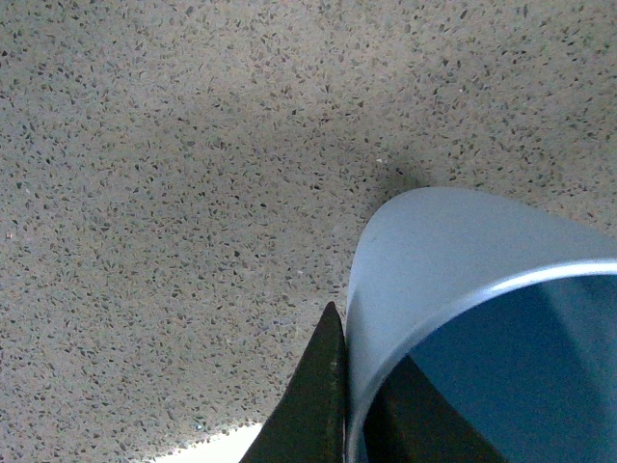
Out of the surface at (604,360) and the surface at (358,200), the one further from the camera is the surface at (358,200).
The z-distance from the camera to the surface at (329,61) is 6.4 inches.
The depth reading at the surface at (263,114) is 6.6 inches.
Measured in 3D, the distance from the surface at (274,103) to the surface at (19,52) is 4.4 inches.
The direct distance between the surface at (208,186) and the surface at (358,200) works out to 2.6 inches.
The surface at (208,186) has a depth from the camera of 6.8 inches.
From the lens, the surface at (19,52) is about 6.5 inches away.
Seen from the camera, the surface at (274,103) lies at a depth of 6.6 inches.
